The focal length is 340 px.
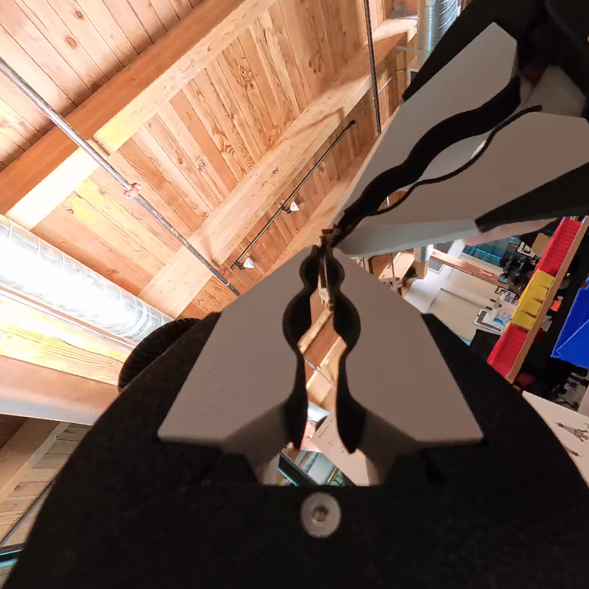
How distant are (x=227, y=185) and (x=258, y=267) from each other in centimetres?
115.1

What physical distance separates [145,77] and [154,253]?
1316 mm

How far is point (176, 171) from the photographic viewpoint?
2.708 meters

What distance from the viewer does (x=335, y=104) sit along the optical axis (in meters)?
3.329

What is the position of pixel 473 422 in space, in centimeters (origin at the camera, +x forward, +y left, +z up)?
(6.5, -3.6, -2.5)

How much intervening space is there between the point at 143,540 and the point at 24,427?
346.5 centimetres

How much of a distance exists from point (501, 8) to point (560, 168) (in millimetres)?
63

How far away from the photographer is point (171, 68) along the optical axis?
197.9cm

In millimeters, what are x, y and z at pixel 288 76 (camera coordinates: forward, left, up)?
(3080, 36, 2059)

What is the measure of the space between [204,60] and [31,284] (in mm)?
1611

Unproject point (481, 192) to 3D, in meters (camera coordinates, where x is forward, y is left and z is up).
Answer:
(0.109, -0.065, 0.036)

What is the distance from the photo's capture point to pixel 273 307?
0.099 m

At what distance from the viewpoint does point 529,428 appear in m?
0.063

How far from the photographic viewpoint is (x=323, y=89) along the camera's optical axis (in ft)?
11.411

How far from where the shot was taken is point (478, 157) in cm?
11.0

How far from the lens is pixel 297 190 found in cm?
388.8

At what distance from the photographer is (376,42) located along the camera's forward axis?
11.727ft

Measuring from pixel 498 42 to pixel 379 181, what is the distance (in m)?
0.060
